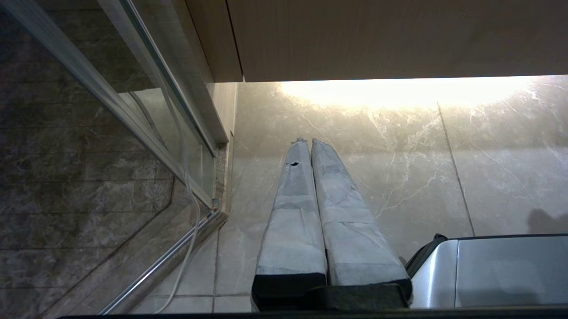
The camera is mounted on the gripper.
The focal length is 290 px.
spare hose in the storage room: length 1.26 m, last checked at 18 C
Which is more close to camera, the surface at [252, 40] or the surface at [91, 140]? the surface at [252, 40]
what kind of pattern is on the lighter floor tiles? marble-like veining
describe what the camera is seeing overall The camera looks down at a tiled bathroom-like floor, with a pair of long pale gripper fingers reaching in from the bottom. A wooden panel runs along the top with a bright glow beneath it, and a metal-framed glass panel is on the left with darker tiles beyond it. A silvery object sits in the bottom right corner.
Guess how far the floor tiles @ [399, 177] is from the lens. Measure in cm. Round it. about 66 cm
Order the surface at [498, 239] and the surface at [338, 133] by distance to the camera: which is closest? the surface at [498, 239]
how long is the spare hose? 1.26 m
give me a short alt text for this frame Pale gripper fingers over a marbled tile floor beside a glass panel and a lit wooden cabinet.
